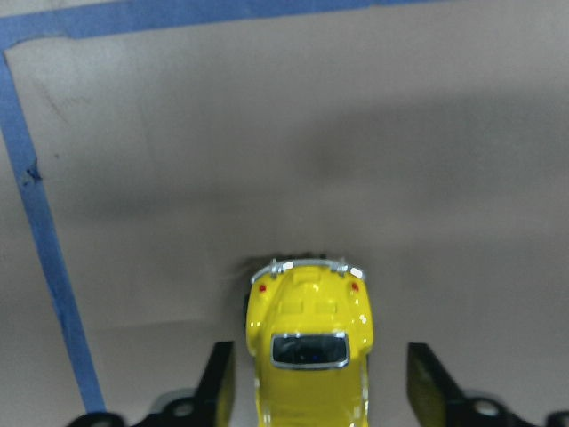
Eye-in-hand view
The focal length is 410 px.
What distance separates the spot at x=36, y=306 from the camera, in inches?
About 6.9 in from the camera.
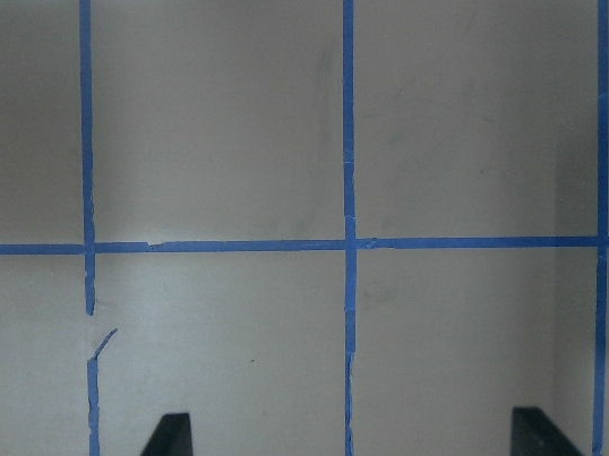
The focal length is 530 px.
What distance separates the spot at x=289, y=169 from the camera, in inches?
About 19.4 in from the camera.
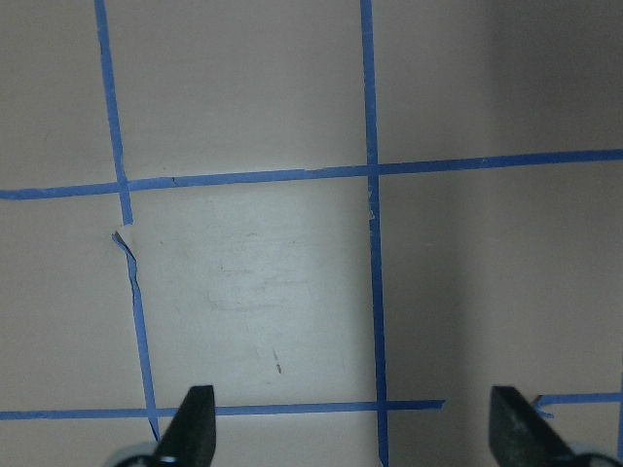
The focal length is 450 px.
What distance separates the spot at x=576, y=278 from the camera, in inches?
About 17.0 in from the camera.
